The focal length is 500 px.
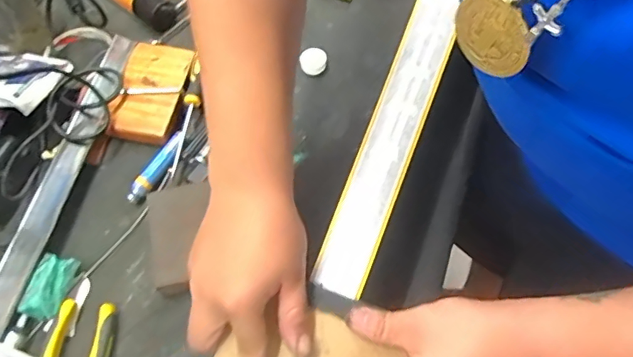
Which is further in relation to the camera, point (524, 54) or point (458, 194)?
point (458, 194)

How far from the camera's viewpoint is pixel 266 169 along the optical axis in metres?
0.372

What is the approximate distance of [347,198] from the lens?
44.3 centimetres

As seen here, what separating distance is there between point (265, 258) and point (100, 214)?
0.779 feet

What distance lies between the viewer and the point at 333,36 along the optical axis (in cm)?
63.5

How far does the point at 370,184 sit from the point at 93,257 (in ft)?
0.908

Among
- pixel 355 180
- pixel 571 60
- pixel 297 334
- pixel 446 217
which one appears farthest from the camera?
pixel 446 217

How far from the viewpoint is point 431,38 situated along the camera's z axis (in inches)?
20.88

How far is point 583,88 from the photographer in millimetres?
247

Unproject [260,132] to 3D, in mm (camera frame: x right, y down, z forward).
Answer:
(-42, -34, 368)

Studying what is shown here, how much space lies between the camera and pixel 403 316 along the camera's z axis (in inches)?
14.57

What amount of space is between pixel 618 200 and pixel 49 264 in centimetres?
45.7

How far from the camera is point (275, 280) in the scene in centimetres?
37.3

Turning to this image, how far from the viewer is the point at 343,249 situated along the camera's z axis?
421 mm

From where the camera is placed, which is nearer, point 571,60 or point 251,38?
point 571,60

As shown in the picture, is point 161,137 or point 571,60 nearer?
point 571,60

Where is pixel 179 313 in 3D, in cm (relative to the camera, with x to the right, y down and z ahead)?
(-12.7, 12.5, 45.7)

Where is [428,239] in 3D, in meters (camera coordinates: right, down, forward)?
(0.113, 0.061, 0.504)

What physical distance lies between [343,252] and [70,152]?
0.302 meters

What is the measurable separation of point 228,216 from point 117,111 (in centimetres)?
23.8

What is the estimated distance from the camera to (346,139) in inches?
22.02

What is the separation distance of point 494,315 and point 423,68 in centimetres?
26.9

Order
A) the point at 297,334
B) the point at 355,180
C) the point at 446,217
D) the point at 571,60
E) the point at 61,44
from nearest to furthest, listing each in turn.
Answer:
the point at 571,60, the point at 297,334, the point at 355,180, the point at 446,217, the point at 61,44
